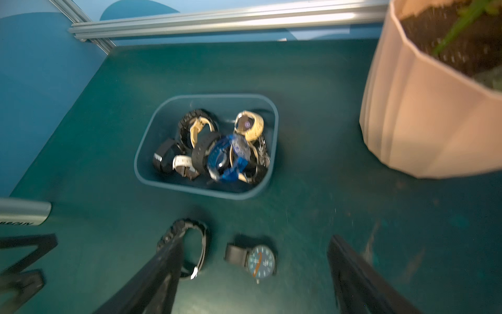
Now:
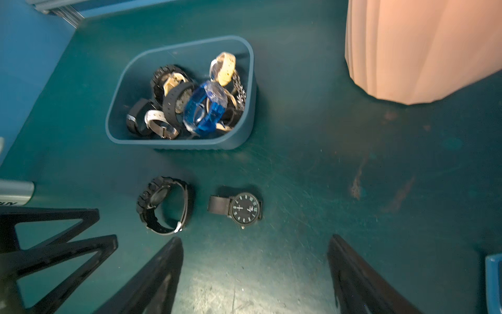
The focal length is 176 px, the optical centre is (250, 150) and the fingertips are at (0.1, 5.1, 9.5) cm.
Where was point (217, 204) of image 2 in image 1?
[235, 254]
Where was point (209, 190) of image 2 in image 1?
[226, 235]
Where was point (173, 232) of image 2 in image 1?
[189, 277]
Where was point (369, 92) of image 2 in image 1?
[382, 160]
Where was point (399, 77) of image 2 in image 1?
[414, 156]
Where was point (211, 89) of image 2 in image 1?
[238, 144]
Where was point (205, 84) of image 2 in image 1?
[233, 138]
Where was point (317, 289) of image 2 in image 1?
out of view
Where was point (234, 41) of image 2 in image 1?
[261, 100]
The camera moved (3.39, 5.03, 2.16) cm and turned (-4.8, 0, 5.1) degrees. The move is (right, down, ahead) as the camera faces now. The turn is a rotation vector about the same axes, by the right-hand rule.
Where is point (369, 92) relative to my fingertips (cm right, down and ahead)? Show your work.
In image 1: (382, 160)
Lens distortion: small, but non-square pixels can throw off triangulation
Depth ≈ 24.0 cm
Right of the camera ≈ 16.3 cm
Down from the camera ≈ -7.4 cm
Offset = (right, down, depth) − fingertips = (16.3, -7.4, 24.0) − (0.1, 5.1, 9.5) = (16.2, -12.5, 14.5) cm
Between the fingers? no
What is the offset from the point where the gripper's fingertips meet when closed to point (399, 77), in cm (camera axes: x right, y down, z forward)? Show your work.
In image 1: (414, 156)
Lens distortion: small, but non-square pixels can throw off triangulation
Depth ≈ 18.9 cm
Right of the camera ≈ 16.1 cm
Down from the camera ≈ -7.3 cm
Offset = (right, down, depth) − fingertips = (16.1, -7.3, 18.9) − (0.1, 5.1, 9.5) = (16.0, -12.4, 9.4) cm
Between the fingers? no
